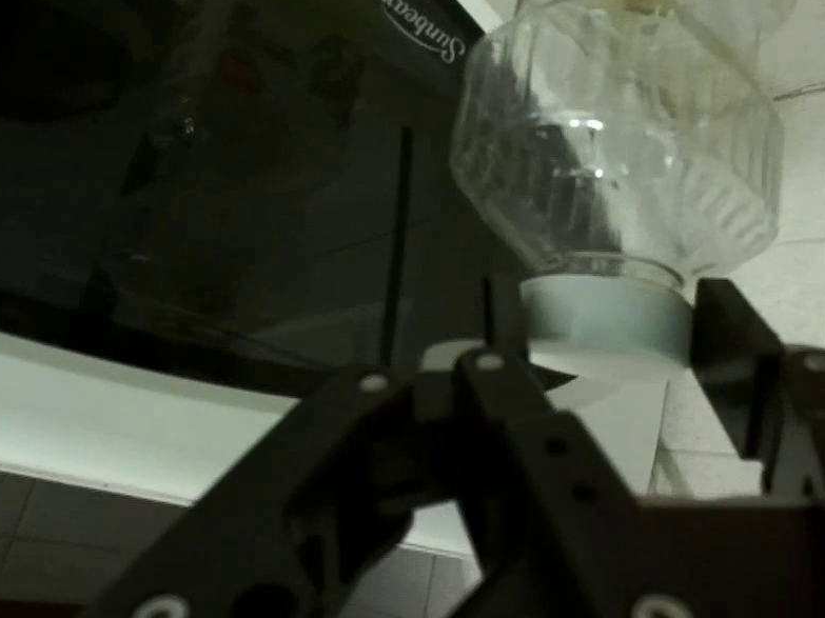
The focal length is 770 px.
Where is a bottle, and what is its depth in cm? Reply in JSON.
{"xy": [619, 132], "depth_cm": 15.6}
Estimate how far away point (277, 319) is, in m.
0.235
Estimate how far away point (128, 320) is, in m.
0.202
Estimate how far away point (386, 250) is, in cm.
27.1
